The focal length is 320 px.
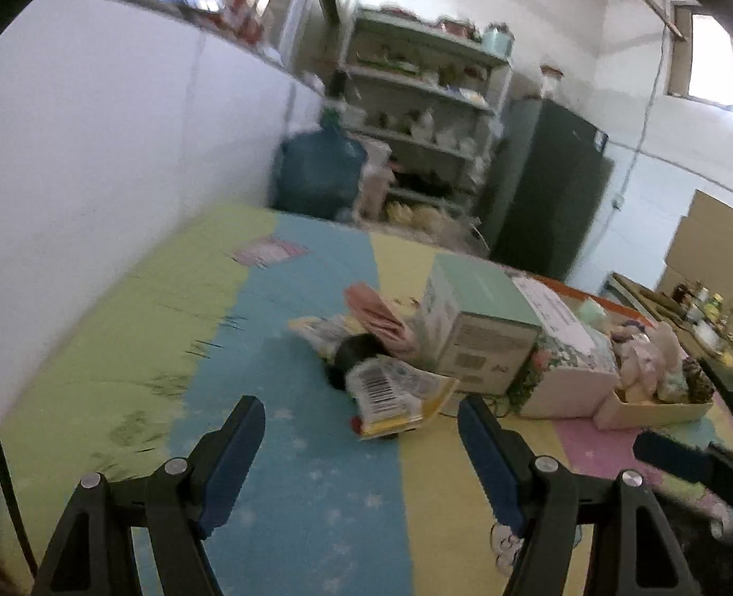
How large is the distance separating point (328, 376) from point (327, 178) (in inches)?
32.04

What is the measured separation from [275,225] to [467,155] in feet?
5.793

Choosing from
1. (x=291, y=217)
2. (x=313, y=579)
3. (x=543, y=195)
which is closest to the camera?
(x=313, y=579)

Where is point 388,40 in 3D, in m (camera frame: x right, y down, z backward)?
(0.146, -1.718, -1.641)

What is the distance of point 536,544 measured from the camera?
0.140 feet

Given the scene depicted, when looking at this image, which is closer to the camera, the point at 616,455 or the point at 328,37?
the point at 616,455

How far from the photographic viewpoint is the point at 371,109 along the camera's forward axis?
185.7 cm

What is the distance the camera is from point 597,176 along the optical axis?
1608 millimetres

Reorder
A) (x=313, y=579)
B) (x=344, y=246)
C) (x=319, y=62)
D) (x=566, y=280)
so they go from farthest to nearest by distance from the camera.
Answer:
(x=566, y=280)
(x=319, y=62)
(x=344, y=246)
(x=313, y=579)

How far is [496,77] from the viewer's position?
1.640 meters

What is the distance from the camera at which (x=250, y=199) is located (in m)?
0.687

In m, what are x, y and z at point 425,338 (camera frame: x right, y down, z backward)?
(0.044, 0.030, -0.235)

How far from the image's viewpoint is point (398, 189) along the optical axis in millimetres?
1904

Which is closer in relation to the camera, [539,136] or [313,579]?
[313,579]

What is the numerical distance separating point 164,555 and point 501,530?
16.3 cm

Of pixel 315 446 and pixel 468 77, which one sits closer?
pixel 315 446

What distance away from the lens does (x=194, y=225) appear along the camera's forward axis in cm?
35.9

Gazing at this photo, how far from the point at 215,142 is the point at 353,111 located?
1.553 metres

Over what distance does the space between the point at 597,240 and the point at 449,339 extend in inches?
88.72

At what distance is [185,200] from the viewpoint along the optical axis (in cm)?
36.4

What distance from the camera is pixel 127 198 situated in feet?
0.761

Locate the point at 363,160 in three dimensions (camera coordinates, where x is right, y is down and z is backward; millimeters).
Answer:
(-9, -421, -927)

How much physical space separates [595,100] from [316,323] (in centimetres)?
286.2
